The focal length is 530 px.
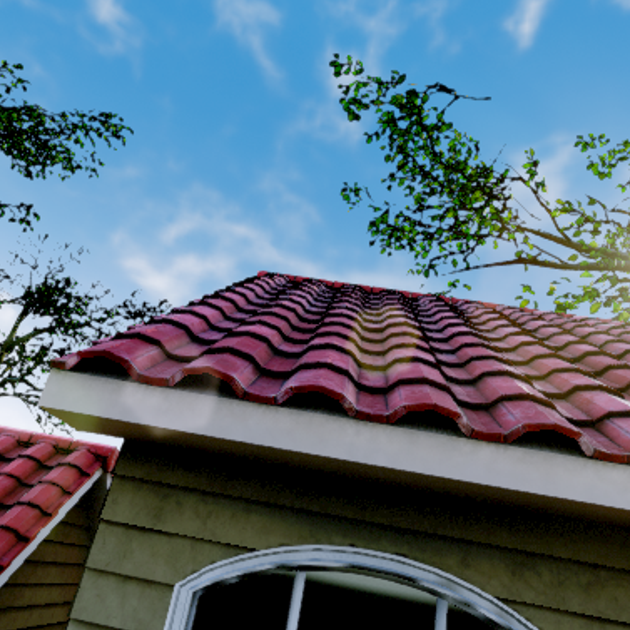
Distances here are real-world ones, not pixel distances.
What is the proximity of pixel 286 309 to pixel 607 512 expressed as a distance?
9.58 feet

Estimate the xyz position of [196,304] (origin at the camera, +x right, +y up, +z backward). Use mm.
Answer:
(-979, 64, -4372)

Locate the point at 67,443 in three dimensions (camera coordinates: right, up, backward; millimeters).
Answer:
(-3341, -1755, -6946)

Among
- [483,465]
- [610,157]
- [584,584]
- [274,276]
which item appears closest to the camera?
[483,465]

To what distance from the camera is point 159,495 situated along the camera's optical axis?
287 centimetres

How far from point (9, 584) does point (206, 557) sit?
4312mm

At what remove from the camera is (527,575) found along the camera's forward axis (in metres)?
2.69

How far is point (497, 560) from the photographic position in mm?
2720

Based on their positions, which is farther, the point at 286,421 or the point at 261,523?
the point at 261,523

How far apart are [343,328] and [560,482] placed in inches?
81.4

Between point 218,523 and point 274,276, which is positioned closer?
point 218,523

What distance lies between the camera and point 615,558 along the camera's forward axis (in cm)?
272

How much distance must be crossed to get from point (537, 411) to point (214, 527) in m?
1.77

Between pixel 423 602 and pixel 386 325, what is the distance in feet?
8.00

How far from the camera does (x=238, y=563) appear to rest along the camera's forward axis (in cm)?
270

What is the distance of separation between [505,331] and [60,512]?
17.1 ft

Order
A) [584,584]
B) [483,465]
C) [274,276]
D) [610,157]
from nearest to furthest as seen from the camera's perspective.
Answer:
[483,465] → [584,584] → [274,276] → [610,157]

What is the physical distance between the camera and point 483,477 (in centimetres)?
245

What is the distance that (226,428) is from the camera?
100 inches

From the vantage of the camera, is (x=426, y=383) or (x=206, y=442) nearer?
(x=206, y=442)

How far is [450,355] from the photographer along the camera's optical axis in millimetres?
4157

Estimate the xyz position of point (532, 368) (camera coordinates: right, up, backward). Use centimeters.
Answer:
(160, -42, -401)

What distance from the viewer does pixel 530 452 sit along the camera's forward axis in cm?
250
